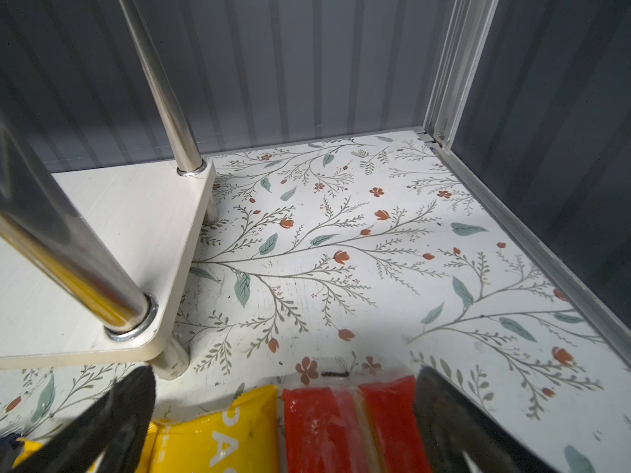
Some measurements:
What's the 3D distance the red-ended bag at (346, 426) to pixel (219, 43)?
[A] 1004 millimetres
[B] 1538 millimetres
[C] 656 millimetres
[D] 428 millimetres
D
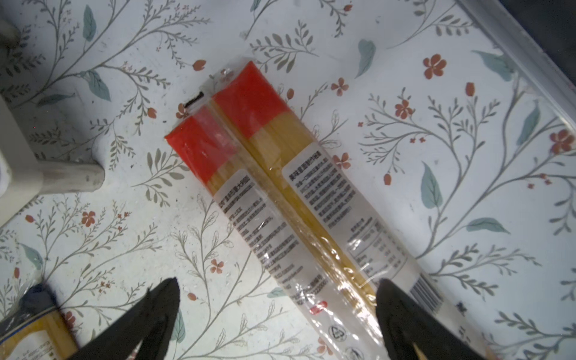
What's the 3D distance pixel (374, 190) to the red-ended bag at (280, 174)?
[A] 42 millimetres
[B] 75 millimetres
B
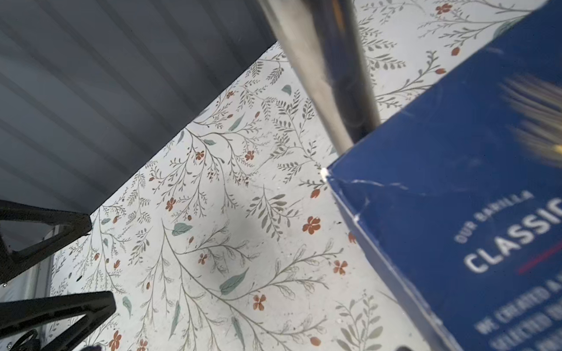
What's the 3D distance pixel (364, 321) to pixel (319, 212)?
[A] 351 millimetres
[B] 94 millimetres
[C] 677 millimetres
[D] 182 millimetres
B
